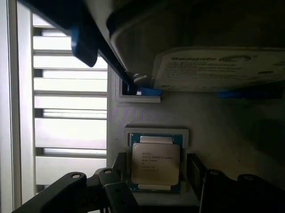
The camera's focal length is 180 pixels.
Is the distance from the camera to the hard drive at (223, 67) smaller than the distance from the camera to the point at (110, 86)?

Yes

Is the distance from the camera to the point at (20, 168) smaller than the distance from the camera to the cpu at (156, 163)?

No

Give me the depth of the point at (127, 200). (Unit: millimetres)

74 mm

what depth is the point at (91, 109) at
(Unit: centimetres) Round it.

17 cm

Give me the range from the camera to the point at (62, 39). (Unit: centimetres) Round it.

17 cm

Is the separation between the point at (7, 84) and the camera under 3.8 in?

No

